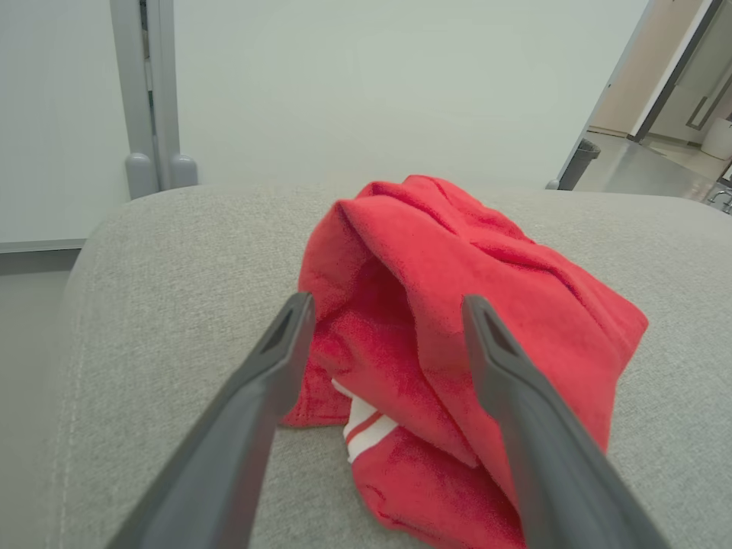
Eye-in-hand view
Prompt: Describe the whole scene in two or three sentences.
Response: A crumpled red cloth with a white band lies on a grey, fabric-like surface, with two dark gripper fingers reaching towards it from the bottom of the view. Pale panels stand behind the surface. At the upper right, a floor, a dark bin and part of a doorway can be seen in the background.

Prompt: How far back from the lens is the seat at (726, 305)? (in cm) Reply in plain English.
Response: 36.1cm.

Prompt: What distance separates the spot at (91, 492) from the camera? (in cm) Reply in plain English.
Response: I'd say 15.5cm.

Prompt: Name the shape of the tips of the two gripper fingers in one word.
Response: Rounded

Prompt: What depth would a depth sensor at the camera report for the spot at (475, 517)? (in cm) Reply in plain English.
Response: Somewhere near 12.9cm.

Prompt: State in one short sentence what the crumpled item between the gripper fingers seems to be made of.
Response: It seems to be made of soft, plush fabric.

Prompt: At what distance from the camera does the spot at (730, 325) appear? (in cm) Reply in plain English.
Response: Looks like 32.9cm.

